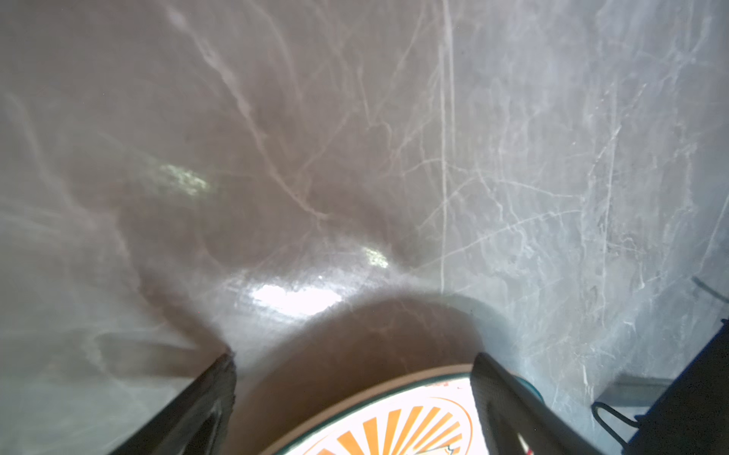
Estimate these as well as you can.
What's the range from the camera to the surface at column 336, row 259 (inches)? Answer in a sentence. Relative to the camera, the surface at column 336, row 259 sits at a depth of 3.7 in.
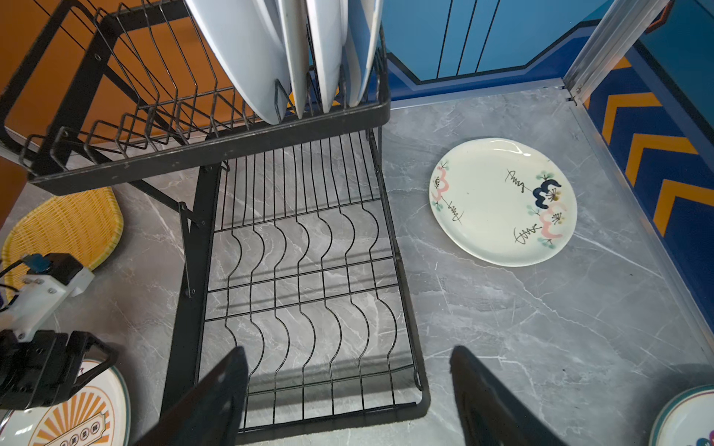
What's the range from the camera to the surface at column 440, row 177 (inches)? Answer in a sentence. Relative to the camera, the surface at column 440, row 177 sits at a depth of 15.7 in.
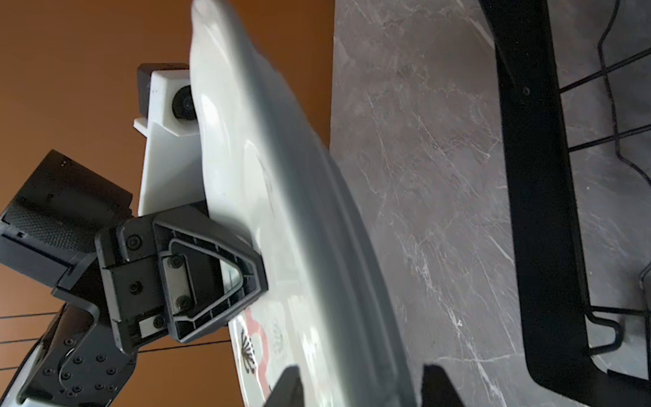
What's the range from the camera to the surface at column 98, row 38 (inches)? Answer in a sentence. Relative to the camera, the surface at column 98, row 38 sits at a depth of 26.9 in.
